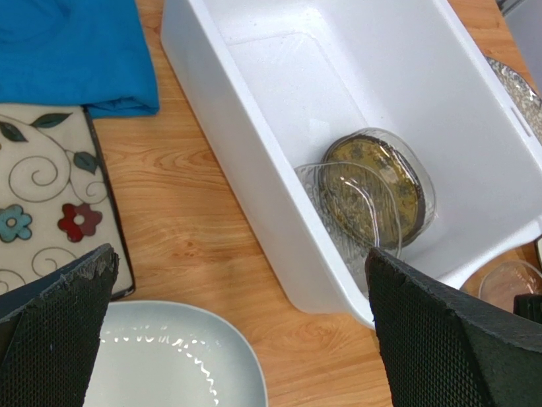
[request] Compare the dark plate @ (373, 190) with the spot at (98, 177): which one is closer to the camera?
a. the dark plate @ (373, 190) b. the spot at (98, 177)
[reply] b
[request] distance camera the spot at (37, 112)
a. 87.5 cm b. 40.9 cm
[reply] b
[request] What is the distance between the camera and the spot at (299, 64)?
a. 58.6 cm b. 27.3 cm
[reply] a
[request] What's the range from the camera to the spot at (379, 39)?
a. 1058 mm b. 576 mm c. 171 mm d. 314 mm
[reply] b
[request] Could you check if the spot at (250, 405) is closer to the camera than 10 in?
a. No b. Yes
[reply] a
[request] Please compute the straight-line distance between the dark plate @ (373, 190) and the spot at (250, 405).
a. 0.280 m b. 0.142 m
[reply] a
